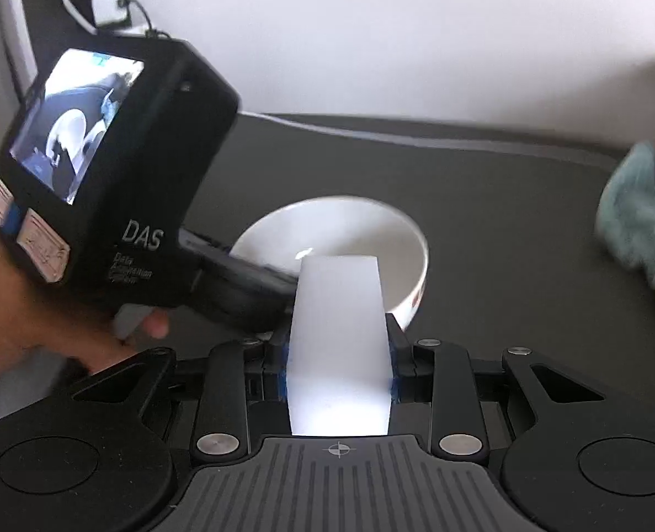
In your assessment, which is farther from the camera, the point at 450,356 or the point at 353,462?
the point at 450,356

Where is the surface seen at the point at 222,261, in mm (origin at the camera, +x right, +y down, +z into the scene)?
(-38, -1, 144)

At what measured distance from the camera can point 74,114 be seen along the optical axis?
99 mm

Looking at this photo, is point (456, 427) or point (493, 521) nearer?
point (493, 521)

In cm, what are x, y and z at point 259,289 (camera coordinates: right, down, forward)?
(-2.5, 0.9, 14.9)

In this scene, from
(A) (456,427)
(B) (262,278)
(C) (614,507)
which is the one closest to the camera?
(C) (614,507)

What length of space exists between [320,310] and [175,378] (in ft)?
0.154

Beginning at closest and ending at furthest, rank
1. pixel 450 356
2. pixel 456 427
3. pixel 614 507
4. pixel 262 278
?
1. pixel 614 507
2. pixel 456 427
3. pixel 450 356
4. pixel 262 278

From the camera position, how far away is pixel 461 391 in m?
0.074

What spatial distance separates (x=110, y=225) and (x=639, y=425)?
130mm

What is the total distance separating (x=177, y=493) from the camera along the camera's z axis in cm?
5.1

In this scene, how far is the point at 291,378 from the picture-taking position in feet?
0.343

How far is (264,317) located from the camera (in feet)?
0.504

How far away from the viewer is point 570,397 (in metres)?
0.071

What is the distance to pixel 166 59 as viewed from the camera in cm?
9.1

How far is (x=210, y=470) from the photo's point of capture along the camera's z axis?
0.054 meters

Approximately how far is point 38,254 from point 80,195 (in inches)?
1.02

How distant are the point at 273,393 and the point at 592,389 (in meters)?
0.076

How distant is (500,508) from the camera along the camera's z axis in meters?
0.044

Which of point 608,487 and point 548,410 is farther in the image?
point 548,410

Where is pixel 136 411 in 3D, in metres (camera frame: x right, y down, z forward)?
(-0.035, 0.027, 0.066)

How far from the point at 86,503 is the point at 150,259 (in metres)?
0.088
